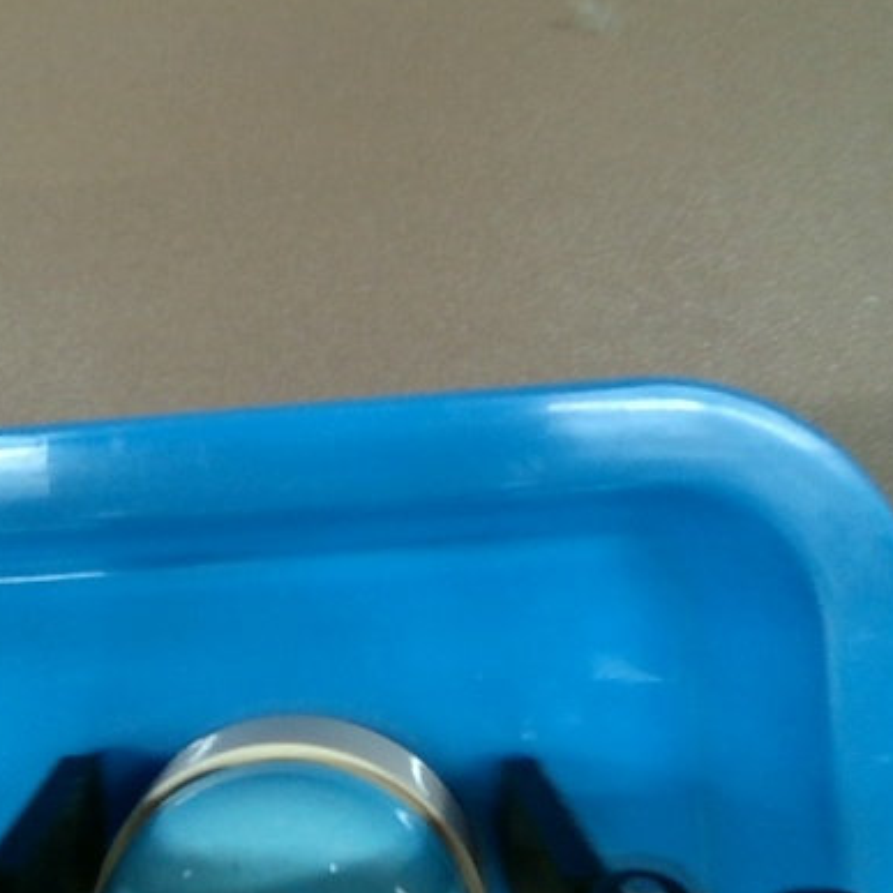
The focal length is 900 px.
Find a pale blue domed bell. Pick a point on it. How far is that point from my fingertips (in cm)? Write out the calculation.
Where the fingertips would meet: at (299, 785), depth ≈ 16.4 cm
Pale blue domed bell: at (287, 884), depth ≈ 12.0 cm
Ahead = object depth - fingertip depth = 12.0 - 16.4 = -4.4 cm
Right of the fingertips ≈ 0.1 cm
Down from the fingertips ≈ -0.2 cm
Total distance = sqrt(ahead^2 + right^2 + down^2) = sqrt((-4.4)^2 + 0.1^2 + (-0.2)^2) = 4.4 cm
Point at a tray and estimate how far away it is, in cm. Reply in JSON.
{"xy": [723, 596], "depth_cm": 13.6}
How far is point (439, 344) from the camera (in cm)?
14.9
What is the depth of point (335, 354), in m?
0.150
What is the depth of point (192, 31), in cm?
15.0
